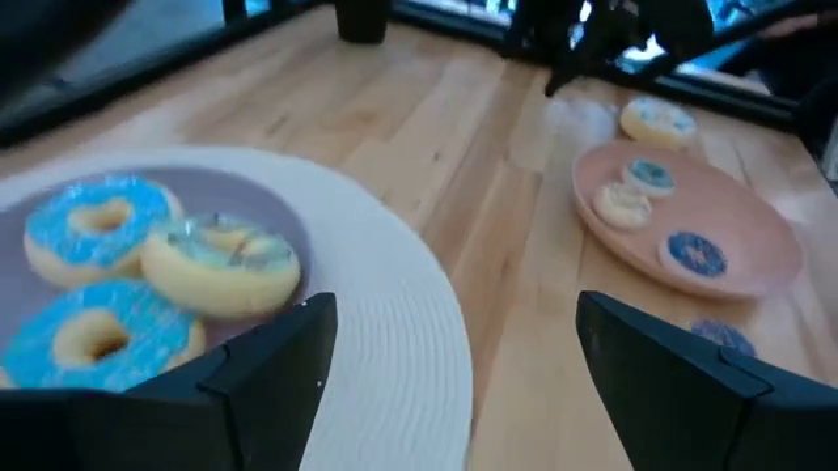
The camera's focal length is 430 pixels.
If a flash went off at the camera, which object would its light reach last, the small donut at pixel 223,266 or the blue sprinkled donut at pixel 697,254?
(a) the small donut (b) the blue sprinkled donut
(b)
Someone facing the camera is told to glance toward the small donut at pixel 223,266. With 12 o'clock straight ahead, should they glance nearer 9 o'clock or 3 o'clock?
(a) 3 o'clock (b) 9 o'clock
(a)
Putting the small donut at pixel 223,266 and the blue sprinkled donut at pixel 697,254 in a lunchbox without changing their sideways order in the image, on which side does the blue sprinkled donut at pixel 697,254 end up: left or right?
(a) left (b) right
(b)
In a camera coordinate system whose z axis points into the scene, would the small donut at pixel 223,266 sit at a higher z than the blue sprinkled donut at pixel 697,254?
(a) no (b) yes
(a)
